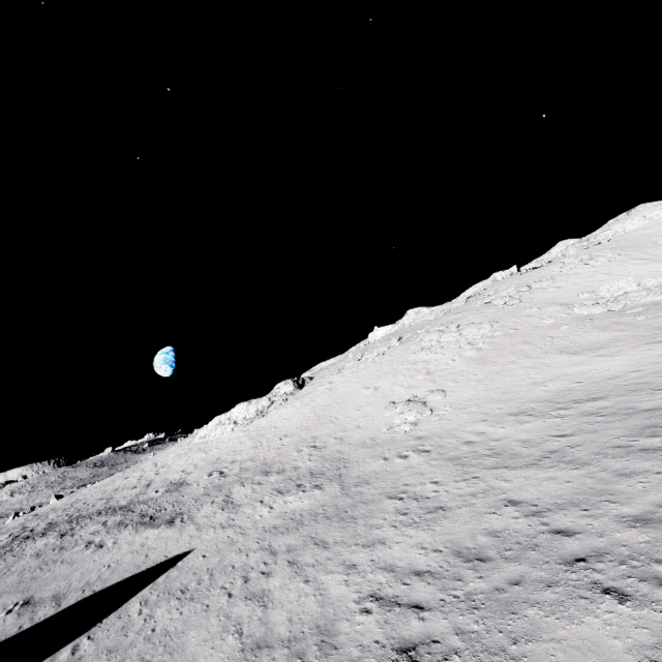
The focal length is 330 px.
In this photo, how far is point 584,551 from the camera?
7504 millimetres

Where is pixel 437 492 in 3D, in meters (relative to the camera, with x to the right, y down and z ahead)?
(4.03, 6.15, 12.57)

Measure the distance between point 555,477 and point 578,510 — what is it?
75.5 inches

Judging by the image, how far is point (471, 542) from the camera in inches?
366

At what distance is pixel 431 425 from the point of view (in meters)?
19.4

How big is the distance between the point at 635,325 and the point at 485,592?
22.6 meters

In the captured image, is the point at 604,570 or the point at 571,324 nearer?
the point at 604,570

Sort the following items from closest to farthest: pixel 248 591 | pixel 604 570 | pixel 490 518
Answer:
pixel 604 570 < pixel 490 518 < pixel 248 591

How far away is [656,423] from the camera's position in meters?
11.4

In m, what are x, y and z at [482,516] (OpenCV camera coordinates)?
(4.67, 5.72, 10.20)

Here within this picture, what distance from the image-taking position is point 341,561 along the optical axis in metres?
10.6

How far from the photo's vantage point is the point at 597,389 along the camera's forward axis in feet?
52.6

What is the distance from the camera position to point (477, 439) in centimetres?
1591

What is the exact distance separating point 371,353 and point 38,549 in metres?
31.1

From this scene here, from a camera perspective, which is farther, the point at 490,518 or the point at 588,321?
the point at 588,321

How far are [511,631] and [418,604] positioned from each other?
7.19ft

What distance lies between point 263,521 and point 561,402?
1545 cm

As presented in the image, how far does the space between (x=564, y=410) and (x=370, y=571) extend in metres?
11.7

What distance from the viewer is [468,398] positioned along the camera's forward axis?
21.0 metres

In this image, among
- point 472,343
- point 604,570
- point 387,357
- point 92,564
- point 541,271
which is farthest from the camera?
point 541,271

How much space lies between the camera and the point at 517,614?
6.64 metres

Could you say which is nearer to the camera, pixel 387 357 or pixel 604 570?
pixel 604 570

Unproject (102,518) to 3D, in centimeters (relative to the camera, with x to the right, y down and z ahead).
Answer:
(-1575, 1297, 2286)
